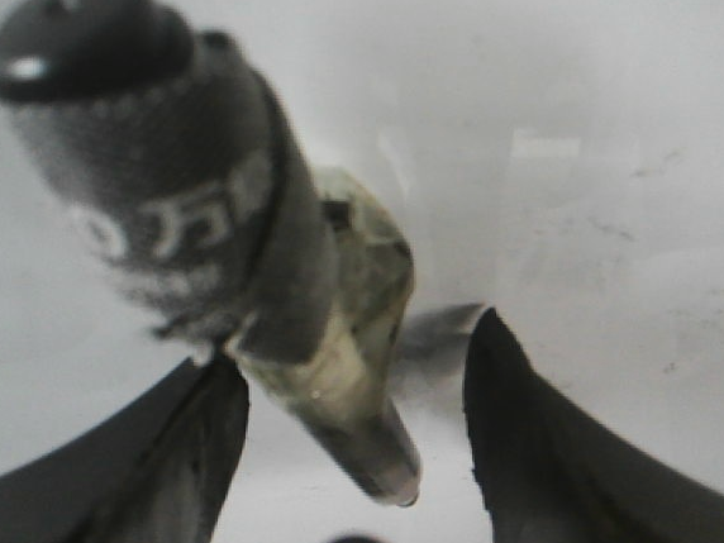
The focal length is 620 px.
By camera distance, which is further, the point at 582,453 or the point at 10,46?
the point at 582,453

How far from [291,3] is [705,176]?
0.066 metres

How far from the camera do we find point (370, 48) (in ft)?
0.245

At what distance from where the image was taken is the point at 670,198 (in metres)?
0.097

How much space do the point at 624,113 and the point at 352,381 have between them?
0.176ft

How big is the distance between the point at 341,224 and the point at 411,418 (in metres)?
0.078

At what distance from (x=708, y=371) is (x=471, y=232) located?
0.075 metres

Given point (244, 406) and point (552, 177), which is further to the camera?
point (244, 406)

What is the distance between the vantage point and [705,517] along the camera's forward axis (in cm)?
6.7

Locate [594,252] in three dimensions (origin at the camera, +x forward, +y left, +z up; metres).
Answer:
(0.107, -0.040, 0.003)

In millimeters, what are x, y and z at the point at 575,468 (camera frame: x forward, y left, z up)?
(77, -26, -24)

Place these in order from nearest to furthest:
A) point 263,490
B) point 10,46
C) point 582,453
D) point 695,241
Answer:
point 10,46
point 582,453
point 695,241
point 263,490

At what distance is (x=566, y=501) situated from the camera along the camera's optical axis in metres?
0.078

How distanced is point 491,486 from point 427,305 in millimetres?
33

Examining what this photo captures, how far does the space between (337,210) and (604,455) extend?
0.045m

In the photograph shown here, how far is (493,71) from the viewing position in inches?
3.05

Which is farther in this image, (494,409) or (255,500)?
(255,500)

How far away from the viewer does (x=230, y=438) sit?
0.370ft

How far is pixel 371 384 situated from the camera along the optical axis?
0.317 feet

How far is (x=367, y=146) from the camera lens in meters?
0.087

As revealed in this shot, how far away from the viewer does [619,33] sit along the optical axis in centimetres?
7.4

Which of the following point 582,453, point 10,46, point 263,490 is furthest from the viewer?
point 263,490

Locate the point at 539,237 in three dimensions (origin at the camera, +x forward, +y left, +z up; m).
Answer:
(0.103, -0.029, 0.006)
